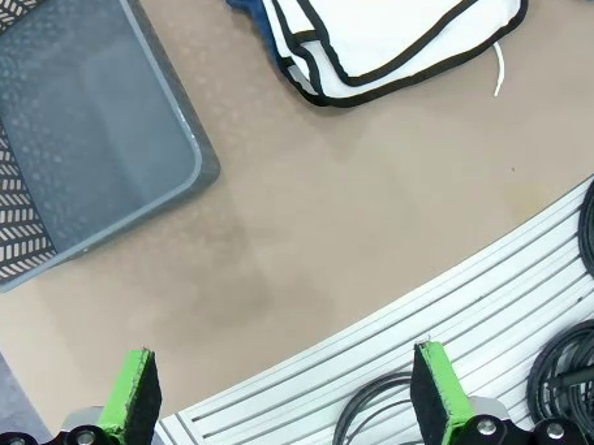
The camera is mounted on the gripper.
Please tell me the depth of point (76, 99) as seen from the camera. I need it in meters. 0.447 meters.
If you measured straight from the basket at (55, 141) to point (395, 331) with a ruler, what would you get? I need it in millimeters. 472 millimeters.
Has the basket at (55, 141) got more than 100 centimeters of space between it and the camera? No.
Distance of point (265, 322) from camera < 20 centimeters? No.
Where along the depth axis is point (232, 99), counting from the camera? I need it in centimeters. 44.6 centimeters.
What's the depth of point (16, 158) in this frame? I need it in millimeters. 452 millimeters.
